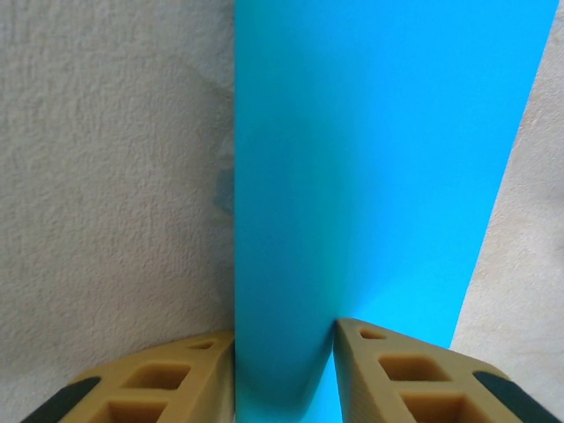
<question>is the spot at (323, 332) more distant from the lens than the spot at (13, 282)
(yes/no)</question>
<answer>Yes</answer>
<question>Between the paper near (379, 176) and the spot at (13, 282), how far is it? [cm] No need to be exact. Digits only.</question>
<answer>8</answer>
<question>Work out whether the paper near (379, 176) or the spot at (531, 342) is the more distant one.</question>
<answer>spot at (531, 342)</answer>
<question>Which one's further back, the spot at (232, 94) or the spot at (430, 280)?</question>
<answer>spot at (430, 280)</answer>
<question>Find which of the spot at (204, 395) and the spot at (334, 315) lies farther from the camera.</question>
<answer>spot at (334, 315)</answer>
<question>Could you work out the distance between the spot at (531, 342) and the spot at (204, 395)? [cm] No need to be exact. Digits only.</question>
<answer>18</answer>
